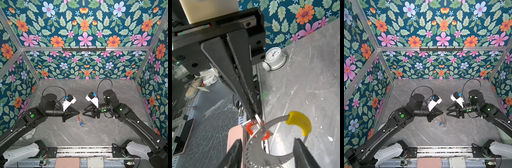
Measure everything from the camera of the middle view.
[request] Lateral shift needed to align the end effector with the red key at pixel (249, 126)?
[reply] left: 1.6 cm
[request] How far off is the red key at pixel (249, 126) from whoever took this picture?
[reply] 11.4 cm
